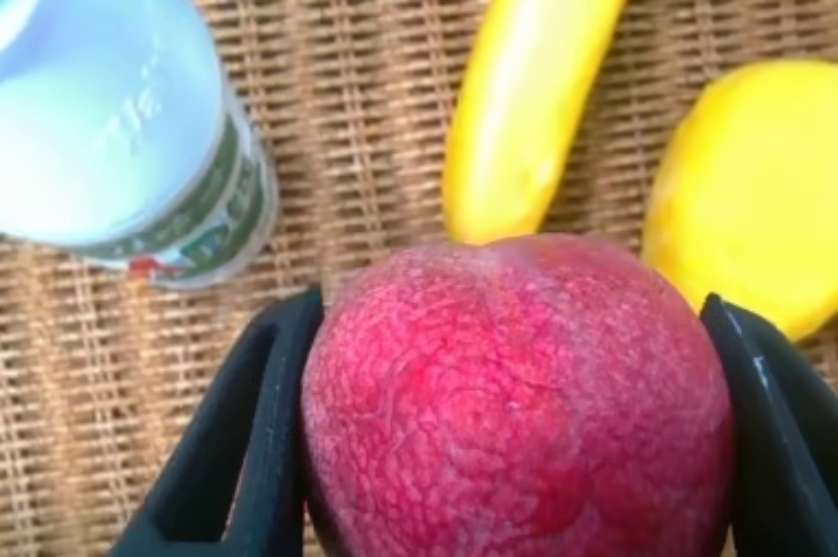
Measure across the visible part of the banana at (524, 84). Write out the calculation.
Real size ≈ 3.4 cm
Edge pixels: (467, 62), (583, 108)
Size in the image = sqrt((583 - 467)^2 + (108 - 62)^2) = 125 px
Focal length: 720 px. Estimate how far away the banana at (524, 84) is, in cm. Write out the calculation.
Depth = focal length * real size / size in the image = 720 * 3.4 / 125 = 19.6 cm
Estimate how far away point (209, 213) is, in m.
0.136
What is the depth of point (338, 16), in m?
0.212
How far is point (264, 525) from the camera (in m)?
0.085
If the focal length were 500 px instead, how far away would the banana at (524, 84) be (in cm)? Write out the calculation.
Depth = focal length * real size / size in the image = 500 * 3.4 / 125 = 13.6 cm
